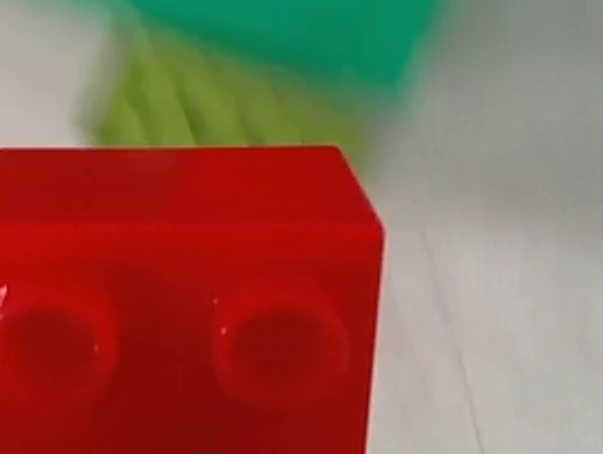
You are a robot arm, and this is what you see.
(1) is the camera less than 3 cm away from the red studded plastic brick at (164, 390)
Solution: No
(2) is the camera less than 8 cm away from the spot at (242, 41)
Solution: No
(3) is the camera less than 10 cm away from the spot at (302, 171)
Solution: Yes
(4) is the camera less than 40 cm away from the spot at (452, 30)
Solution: Yes
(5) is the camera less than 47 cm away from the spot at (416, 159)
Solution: Yes
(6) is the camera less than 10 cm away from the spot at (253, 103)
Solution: No
